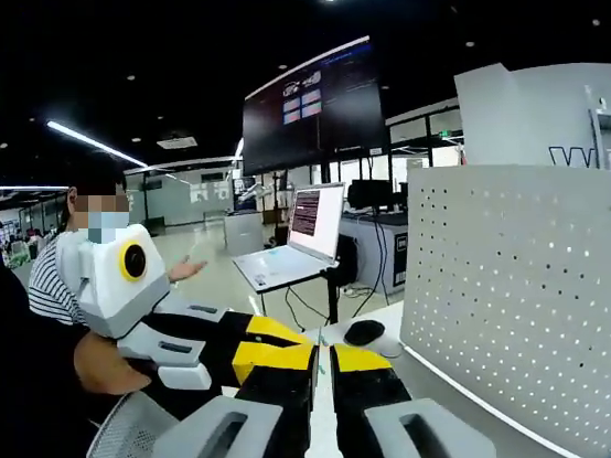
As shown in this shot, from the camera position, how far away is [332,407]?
0.296 metres

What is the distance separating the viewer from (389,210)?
10.160 feet

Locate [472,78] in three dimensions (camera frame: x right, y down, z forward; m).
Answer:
(2.013, -1.878, 1.857)

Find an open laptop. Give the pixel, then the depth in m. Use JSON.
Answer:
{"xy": [298, 241], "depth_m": 0.887}

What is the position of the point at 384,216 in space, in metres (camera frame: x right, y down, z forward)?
(0.941, -0.148, 2.677)

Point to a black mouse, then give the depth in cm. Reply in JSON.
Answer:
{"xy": [365, 330], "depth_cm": 50.0}

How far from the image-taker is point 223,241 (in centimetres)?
485.7

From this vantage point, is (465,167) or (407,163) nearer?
(465,167)

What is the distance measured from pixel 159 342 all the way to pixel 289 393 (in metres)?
0.102

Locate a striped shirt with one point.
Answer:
[49,295]

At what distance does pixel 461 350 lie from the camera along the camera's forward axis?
0.915 ft

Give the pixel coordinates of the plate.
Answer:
(538, 306)

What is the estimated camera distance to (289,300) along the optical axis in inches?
95.71

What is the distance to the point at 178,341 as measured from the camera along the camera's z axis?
0.116 metres

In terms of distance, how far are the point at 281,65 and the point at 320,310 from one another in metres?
2.955

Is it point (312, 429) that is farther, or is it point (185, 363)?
point (312, 429)

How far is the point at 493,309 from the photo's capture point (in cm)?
23.0

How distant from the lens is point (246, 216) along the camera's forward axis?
13.652 ft

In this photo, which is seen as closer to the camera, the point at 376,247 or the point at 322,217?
the point at 322,217

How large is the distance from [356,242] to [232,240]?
7.914 ft

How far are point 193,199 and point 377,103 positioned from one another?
5464 mm
